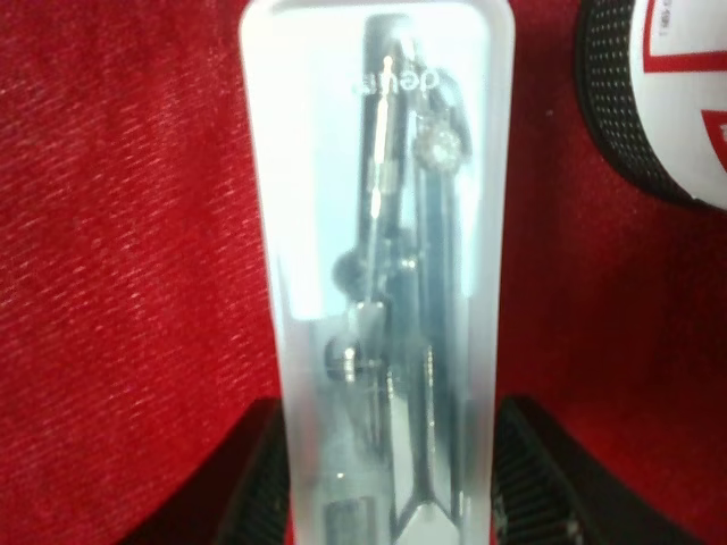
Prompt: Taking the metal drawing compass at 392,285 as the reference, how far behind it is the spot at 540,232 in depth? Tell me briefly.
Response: About 6.8 cm further away.

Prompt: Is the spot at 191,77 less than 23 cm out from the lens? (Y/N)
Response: Y

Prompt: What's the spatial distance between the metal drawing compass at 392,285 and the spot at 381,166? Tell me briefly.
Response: 1.9 cm

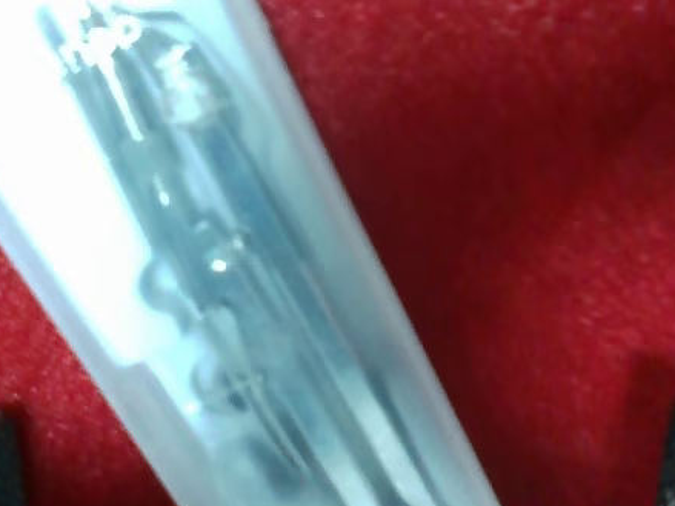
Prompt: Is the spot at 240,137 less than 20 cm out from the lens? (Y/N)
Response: Y

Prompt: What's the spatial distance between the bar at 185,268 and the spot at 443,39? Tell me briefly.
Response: 4.1 cm

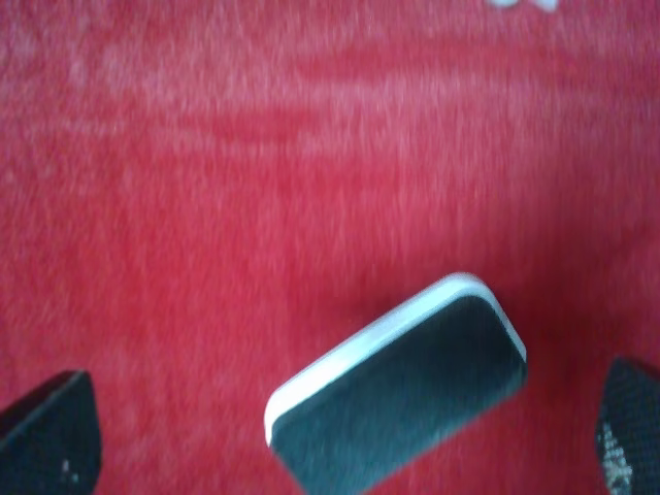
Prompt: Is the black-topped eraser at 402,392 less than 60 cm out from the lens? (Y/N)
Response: Y

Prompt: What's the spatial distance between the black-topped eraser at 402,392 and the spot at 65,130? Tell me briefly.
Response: 19.4 cm

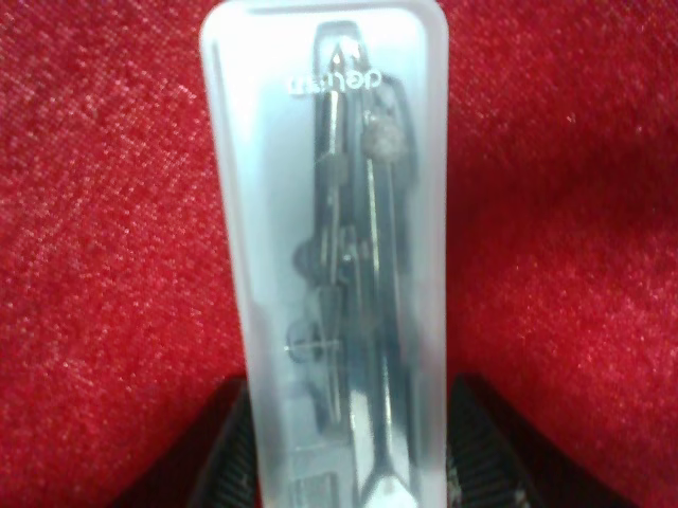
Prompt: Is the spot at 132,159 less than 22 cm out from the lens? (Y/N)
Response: Y

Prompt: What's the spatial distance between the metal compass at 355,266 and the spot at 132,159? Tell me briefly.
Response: 3.9 cm

